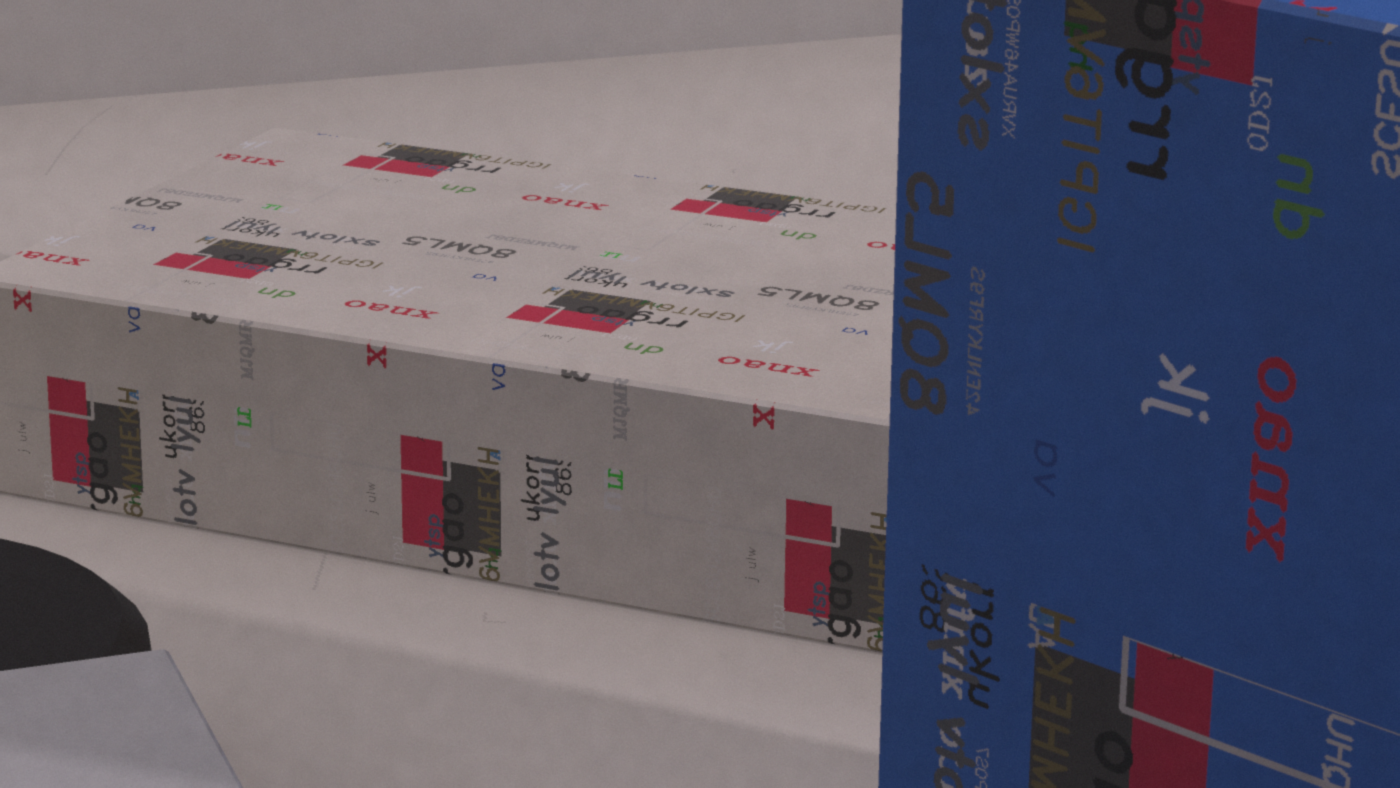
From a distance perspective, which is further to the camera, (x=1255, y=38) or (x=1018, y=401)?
(x=1018, y=401)

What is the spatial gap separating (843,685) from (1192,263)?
0.815 feet

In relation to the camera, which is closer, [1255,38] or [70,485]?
[1255,38]

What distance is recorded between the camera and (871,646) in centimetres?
58.7

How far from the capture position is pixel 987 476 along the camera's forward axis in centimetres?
36.0

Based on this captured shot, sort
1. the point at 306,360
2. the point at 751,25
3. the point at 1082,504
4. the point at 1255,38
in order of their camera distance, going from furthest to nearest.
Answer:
1. the point at 751,25
2. the point at 306,360
3. the point at 1082,504
4. the point at 1255,38

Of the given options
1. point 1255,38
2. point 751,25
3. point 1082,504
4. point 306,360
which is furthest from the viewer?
point 751,25

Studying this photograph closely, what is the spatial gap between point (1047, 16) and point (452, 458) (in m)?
0.283

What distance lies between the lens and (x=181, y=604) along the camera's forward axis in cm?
60.4

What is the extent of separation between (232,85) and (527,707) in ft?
1.307

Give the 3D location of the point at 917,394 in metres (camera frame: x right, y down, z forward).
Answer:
(0.023, 0.000, 0.364)

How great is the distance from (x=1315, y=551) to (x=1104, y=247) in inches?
1.43

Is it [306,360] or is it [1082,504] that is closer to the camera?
[1082,504]

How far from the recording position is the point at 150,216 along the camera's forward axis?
675 mm

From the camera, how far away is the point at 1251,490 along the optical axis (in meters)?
0.337

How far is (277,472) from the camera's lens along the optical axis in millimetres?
624

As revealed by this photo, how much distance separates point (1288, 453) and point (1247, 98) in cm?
3.4

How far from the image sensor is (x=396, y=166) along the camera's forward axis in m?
0.710

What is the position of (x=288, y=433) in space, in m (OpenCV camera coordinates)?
(-0.073, 0.007, 0.620)

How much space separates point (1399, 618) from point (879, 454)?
24.9 centimetres

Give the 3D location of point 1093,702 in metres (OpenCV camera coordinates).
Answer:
(0.041, 0.032, 0.358)

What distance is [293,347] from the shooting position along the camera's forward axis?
614 millimetres

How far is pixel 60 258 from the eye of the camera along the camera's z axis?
2.132 feet
